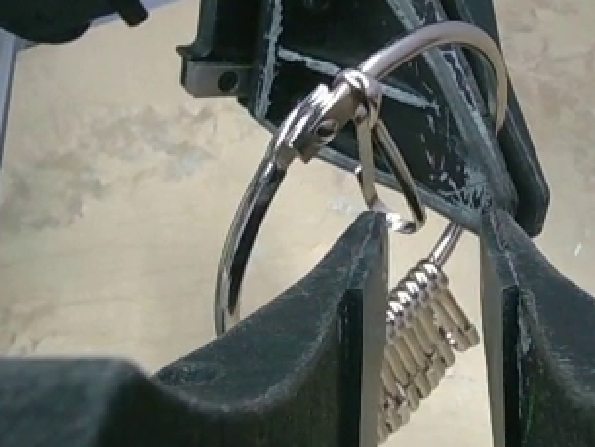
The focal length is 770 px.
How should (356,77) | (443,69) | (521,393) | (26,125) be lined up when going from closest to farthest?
(521,393)
(356,77)
(443,69)
(26,125)

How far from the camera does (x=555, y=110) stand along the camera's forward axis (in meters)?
0.53

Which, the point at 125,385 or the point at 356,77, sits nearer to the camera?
the point at 125,385

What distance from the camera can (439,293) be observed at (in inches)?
7.54

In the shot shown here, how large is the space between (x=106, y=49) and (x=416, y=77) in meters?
0.60

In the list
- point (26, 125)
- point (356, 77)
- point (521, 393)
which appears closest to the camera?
point (521, 393)

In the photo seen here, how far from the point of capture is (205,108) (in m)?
0.64

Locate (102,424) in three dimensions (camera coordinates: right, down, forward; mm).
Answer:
(-8, 9, 36)

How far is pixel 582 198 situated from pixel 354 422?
420 millimetres

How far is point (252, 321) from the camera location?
0.10 m

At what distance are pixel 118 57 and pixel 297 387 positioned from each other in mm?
689

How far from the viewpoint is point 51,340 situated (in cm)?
52.9

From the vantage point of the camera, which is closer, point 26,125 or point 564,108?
point 564,108

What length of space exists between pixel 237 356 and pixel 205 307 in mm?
430

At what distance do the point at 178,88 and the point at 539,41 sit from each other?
302 mm

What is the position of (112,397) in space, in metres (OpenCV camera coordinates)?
(-0.008, 0.008, 0.037)

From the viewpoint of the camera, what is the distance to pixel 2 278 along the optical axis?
57.7cm

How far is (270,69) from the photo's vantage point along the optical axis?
0.689 ft

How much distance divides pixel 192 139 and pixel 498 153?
18.24 inches

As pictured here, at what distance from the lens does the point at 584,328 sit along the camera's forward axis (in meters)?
0.09

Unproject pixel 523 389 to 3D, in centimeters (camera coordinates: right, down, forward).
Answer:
(2.3, 1.7, 7.6)

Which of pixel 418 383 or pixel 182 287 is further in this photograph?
pixel 182 287

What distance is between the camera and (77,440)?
1.41 inches
